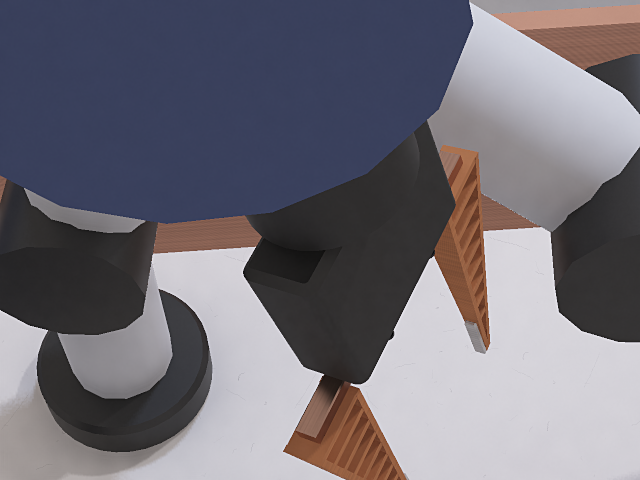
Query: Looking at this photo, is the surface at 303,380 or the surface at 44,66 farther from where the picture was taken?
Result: the surface at 303,380
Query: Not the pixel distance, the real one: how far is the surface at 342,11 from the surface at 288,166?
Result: 4.6 centimetres
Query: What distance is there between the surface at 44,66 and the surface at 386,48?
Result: 6.6 centimetres
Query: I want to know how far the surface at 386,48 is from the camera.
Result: 22.3 centimetres
